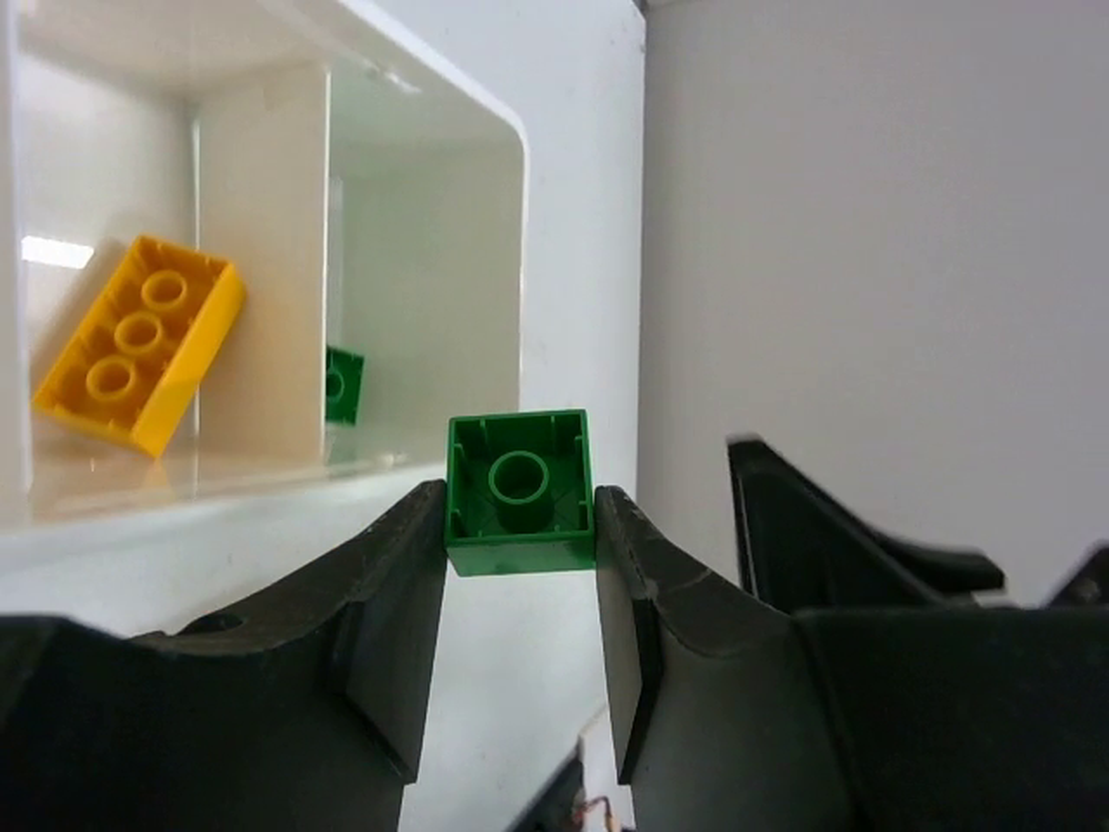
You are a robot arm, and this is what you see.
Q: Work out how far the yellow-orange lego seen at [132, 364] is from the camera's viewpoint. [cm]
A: 20.1 cm from the camera.
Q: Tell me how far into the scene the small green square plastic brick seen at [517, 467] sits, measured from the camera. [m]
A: Maybe 0.151 m.
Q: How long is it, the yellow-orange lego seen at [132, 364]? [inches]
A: It comes to about 2.6 in.
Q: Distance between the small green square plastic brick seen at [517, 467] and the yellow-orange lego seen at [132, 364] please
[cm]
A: It's about 13.1 cm.
